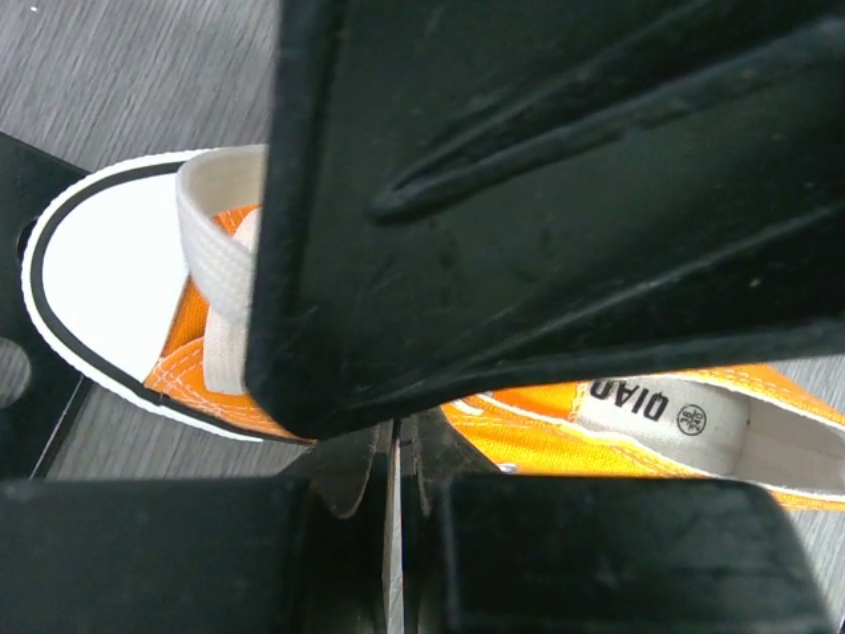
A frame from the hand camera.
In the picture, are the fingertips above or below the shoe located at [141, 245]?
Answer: The fingertips appear below the shoe located at [141, 245] in the picture.
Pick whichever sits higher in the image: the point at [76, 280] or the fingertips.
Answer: The point at [76, 280] is higher in the image.
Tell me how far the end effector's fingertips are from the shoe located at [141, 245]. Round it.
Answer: I'd put it at 0.08 meters.
